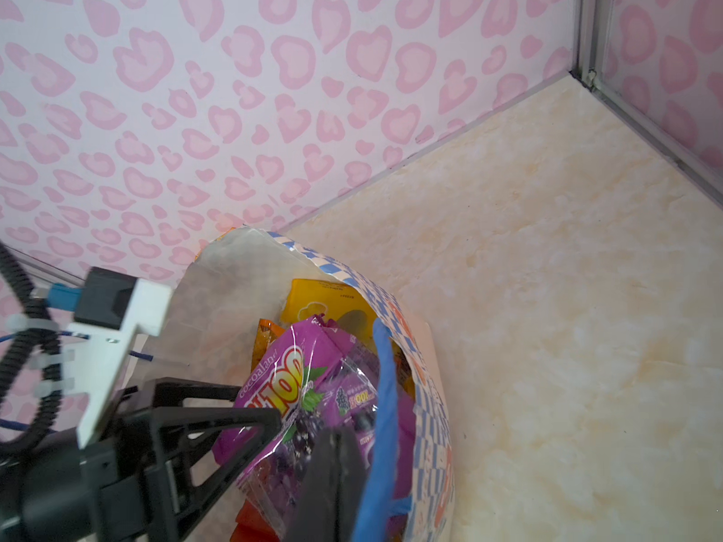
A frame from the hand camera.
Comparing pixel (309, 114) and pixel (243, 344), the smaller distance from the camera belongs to pixel (243, 344).
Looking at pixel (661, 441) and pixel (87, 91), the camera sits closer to pixel (661, 441).
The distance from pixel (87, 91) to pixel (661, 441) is 32.9 inches.
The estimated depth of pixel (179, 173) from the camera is 22.9 inches.
